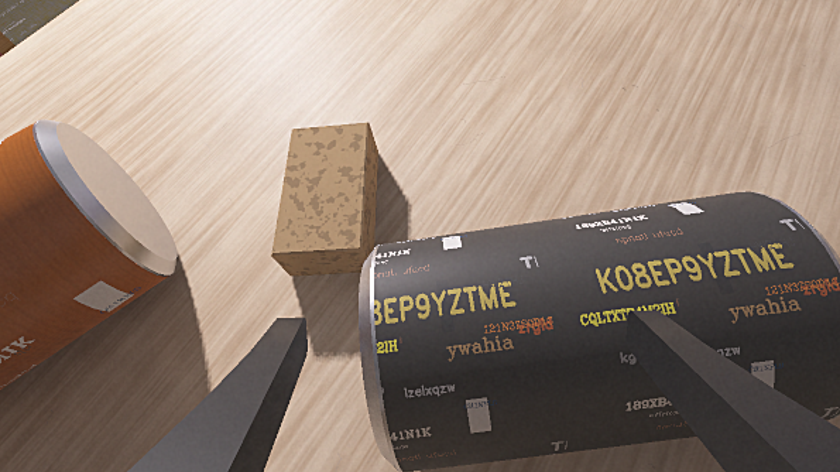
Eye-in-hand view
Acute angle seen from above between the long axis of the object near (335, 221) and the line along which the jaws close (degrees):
90
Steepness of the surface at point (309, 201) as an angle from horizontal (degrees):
0
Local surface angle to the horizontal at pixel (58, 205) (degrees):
38
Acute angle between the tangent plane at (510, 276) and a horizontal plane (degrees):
10
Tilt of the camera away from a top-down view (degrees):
27
